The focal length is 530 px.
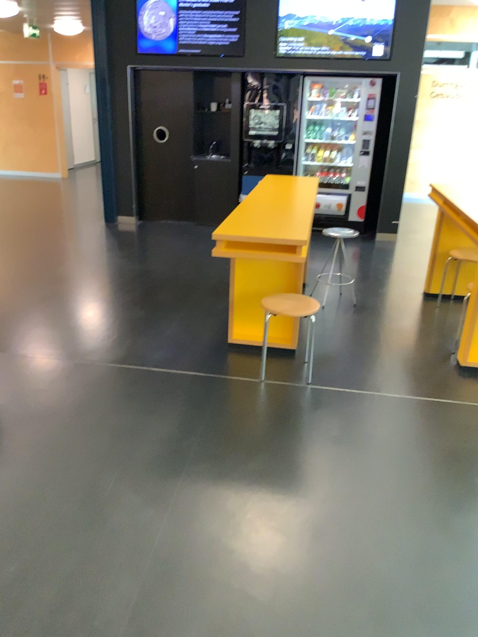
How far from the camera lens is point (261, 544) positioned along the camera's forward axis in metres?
2.00

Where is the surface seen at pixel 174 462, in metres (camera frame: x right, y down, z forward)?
(-0.29, 0.69, 2.43)

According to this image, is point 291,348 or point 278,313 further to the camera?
point 291,348

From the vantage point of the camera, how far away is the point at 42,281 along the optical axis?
4.65 metres

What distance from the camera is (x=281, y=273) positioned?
3383 mm

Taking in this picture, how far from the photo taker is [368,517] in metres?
2.14

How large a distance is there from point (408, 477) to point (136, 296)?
8.91 ft

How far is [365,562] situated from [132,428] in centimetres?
128

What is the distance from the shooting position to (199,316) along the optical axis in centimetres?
407

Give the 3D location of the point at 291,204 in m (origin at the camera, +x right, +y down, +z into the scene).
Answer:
(0.35, -0.71, 3.52)

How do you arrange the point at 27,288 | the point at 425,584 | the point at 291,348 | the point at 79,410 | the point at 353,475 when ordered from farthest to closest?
the point at 27,288, the point at 291,348, the point at 79,410, the point at 353,475, the point at 425,584

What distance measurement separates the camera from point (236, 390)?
3062 mm

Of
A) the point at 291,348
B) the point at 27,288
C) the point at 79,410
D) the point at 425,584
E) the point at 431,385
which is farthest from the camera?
the point at 27,288

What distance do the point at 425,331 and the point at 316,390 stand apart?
128cm

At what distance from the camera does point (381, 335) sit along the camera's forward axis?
3.82 m

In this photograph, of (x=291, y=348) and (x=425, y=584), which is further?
(x=291, y=348)

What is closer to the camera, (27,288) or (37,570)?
(37,570)

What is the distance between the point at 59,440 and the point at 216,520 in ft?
2.99

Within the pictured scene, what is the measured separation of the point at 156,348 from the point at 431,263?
2440mm

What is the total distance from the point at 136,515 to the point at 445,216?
357cm

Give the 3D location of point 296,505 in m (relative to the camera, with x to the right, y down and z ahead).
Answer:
(0.24, 0.80, 2.20)

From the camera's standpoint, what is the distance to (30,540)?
1.98 m

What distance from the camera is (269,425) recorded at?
108 inches
